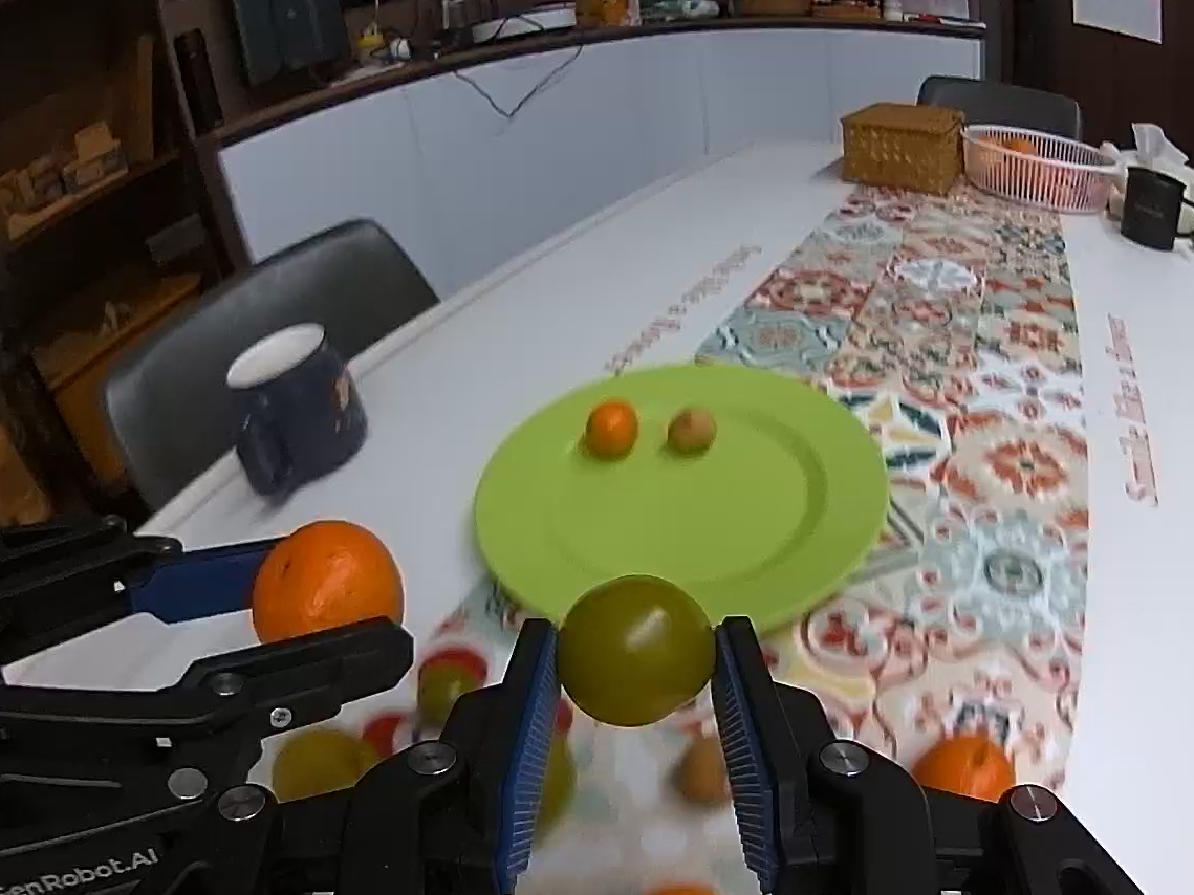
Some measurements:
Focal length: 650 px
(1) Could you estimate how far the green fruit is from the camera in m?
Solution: about 0.107 m
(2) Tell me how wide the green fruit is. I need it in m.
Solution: about 0.029 m
